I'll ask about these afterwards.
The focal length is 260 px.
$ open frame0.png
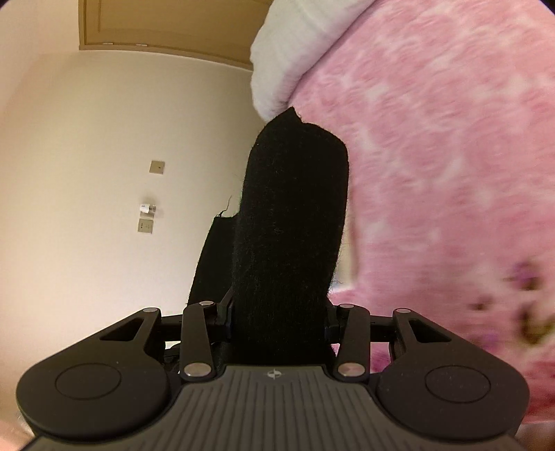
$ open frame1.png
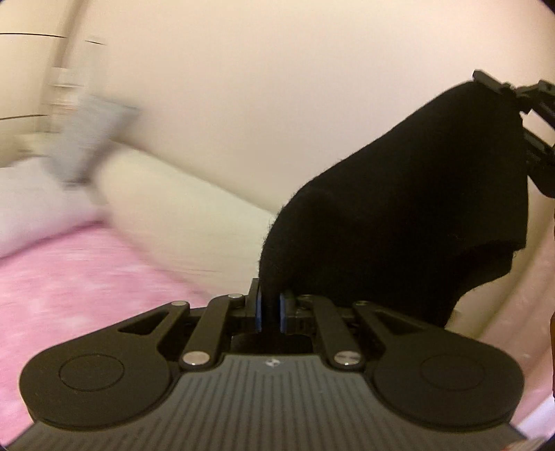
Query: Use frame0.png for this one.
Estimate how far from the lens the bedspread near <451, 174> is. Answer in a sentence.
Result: Looking through the camera, the bedspread near <451, 174> is about 32.5cm away.
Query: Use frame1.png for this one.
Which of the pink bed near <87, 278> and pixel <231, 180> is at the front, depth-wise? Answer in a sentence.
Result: Checking the pink bed near <87, 278> against pixel <231, 180>, the one with less depth is the pink bed near <87, 278>.
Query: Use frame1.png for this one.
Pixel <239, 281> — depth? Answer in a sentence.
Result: Pixel <239, 281> appears at a camera distance of 69.8cm.
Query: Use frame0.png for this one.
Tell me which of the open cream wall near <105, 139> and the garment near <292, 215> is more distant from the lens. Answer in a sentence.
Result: Between the open cream wall near <105, 139> and the garment near <292, 215>, the more distant from the lens is the open cream wall.
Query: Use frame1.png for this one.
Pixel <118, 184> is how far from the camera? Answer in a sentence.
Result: The distance between the lens and pixel <118, 184> is 79.2cm.
